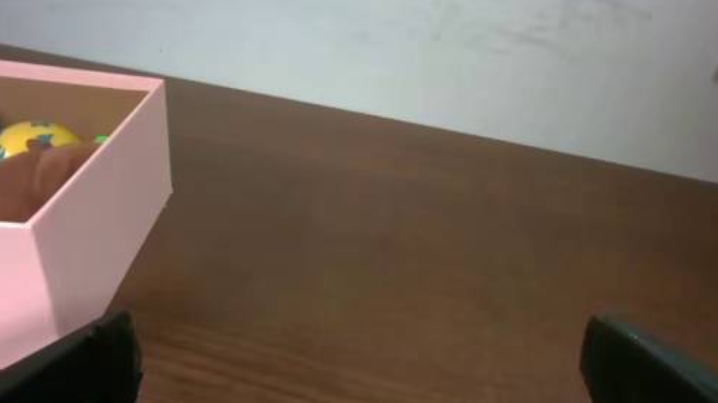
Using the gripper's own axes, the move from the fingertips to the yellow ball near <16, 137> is 0.250 m to the left, 0.051 m down and 0.239 m forward.
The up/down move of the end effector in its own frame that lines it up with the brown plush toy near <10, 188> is 0.056 m down.
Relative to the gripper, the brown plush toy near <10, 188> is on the left.
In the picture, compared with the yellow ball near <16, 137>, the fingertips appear lower.
